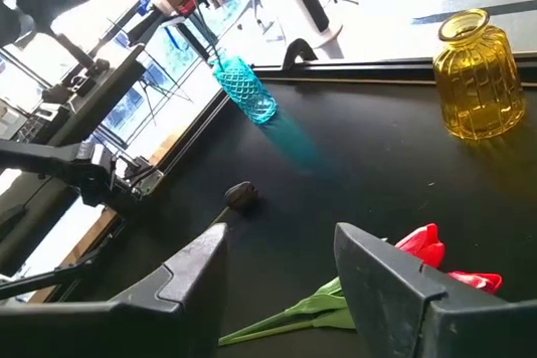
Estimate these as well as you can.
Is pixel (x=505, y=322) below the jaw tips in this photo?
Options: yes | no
yes
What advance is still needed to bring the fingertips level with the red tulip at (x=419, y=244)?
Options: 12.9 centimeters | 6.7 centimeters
12.9 centimeters
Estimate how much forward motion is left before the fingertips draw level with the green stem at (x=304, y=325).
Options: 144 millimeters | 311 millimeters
144 millimeters
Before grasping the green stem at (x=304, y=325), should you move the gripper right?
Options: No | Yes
Yes
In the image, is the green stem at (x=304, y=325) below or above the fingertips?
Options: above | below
below
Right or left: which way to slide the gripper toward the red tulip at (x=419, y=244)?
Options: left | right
right
